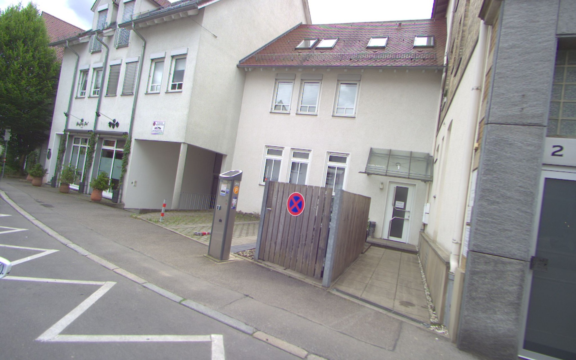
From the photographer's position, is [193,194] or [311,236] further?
[193,194]

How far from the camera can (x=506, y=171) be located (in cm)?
332

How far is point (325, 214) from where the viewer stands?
502cm

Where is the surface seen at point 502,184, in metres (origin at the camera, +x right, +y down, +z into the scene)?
(2.40, -0.04, 3.34)

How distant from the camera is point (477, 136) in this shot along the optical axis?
400cm

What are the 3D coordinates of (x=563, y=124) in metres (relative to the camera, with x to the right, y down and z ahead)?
(3.19, -0.72, 3.44)

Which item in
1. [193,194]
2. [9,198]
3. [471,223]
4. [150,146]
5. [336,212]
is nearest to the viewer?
[471,223]

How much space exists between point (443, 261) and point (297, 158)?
9.22m

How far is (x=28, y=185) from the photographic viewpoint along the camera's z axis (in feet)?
50.3

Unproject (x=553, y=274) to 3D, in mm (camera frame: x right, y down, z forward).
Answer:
(3019, 952, 3377)

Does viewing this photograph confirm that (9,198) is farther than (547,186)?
Yes

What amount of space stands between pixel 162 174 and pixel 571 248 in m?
14.6

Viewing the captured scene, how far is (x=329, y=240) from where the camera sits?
5.18m

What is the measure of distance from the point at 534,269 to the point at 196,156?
1517 cm

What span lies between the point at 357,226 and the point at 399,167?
495 centimetres

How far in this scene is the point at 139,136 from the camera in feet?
42.2

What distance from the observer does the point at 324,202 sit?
5.09 meters

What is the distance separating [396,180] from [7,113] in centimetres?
2044

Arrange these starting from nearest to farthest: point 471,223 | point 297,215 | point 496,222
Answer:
point 496,222, point 471,223, point 297,215

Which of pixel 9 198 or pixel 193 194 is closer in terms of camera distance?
pixel 9 198

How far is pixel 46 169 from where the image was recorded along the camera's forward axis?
17094mm

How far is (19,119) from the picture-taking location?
655 inches

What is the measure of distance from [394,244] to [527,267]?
7.55 meters
